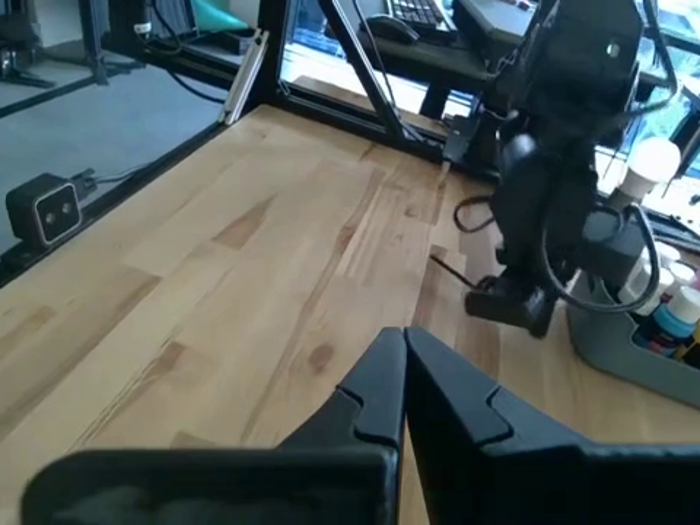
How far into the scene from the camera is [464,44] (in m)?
1.090

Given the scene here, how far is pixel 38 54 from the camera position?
254.5cm

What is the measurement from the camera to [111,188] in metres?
0.492

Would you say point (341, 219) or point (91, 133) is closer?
point (341, 219)

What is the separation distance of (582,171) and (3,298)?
0.429 meters

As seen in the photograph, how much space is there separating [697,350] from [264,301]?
400 millimetres

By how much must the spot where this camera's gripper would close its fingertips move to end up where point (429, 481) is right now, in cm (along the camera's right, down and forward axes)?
(0.0, 2.0, -2.6)

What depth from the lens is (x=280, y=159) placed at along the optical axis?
24.96 inches

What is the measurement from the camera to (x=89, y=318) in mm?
370

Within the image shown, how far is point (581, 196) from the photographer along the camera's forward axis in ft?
1.007

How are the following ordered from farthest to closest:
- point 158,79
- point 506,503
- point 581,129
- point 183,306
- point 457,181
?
point 158,79, point 457,181, point 183,306, point 581,129, point 506,503

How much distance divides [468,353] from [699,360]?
8.42 inches

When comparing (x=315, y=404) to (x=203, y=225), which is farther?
(x=203, y=225)

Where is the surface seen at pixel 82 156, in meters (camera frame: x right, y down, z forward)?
(-1.072, -0.424, 1.921)

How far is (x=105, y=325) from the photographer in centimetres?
36.8

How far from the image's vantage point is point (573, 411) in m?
0.410

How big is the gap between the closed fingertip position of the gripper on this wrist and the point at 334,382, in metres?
0.281

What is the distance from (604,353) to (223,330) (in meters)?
0.348

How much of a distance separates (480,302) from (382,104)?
1.432ft

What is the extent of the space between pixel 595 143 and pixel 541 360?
0.221 metres

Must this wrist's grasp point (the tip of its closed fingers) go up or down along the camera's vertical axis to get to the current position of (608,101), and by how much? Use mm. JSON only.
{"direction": "up", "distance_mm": 132}

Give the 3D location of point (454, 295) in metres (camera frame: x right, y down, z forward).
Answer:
(0.110, 0.035, 0.497)

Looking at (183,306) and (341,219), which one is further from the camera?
(341,219)

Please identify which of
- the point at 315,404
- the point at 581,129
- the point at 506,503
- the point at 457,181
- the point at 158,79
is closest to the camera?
the point at 506,503

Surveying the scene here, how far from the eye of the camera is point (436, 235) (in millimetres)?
581

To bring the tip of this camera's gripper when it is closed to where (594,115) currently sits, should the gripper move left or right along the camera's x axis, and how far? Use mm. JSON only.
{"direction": "right", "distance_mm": 160}

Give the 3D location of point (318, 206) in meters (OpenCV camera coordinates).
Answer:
(-0.037, -0.067, 0.568)
